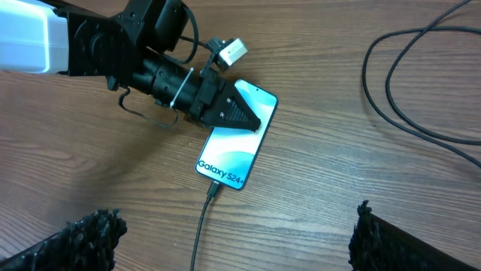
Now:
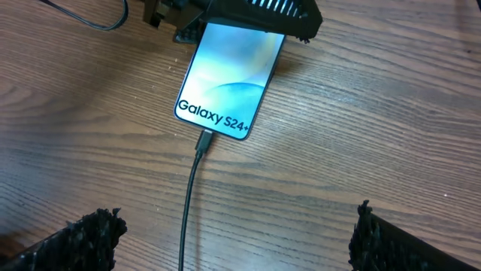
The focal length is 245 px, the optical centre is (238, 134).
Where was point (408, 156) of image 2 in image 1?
[349, 194]
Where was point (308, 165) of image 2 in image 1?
[282, 204]
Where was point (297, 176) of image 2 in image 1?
[275, 213]
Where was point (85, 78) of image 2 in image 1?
[134, 152]
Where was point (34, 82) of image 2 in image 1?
[100, 156]
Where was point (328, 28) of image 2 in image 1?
[288, 116]
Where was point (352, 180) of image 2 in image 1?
[312, 213]
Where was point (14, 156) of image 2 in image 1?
[76, 208]
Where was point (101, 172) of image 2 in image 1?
[137, 217]
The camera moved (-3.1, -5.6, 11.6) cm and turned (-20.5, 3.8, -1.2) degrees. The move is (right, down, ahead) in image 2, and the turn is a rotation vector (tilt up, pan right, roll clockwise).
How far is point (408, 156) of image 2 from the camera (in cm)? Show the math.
Match in image 1: (349, 194)
Lens distortion: small
Corrected for the turn = (349, 194) rotated by (20.5, -3.8, 1.2) degrees = (327, 107)
Disparity in x = 327 − 408 = -81 px
Pixels from centre = 327 − 238 = 89 px
Depth = (focal length × move right − pixels from centre × move ahead) ÷ disparity = (245 × (-3.1) − 89 × 11.6) ÷ (-81) = (-759.5 − 1032.4) ÷ (-81) = -1791.9 ÷ (-81) = 22.1 cm
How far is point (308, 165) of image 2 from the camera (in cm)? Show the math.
Match in image 1: (282, 204)
Lens distortion: small
Corrected for the turn = (282, 204) rotated by (20.5, -3.8, 1.2) degrees = (263, 115)
Disparity in y = 115 − 165 = -50 px
Pixels from centre = 115 − 134 = -19 px
Depth = (focal length × move down − pixels from centre × move ahead) ÷ disparity = (245 × (-5.6) − (-19) × 11.6) ÷ (-50) = (-1372 − (-220.4)) ÷ (-50) = -1151.6 ÷ (-50) = 23.0 cm
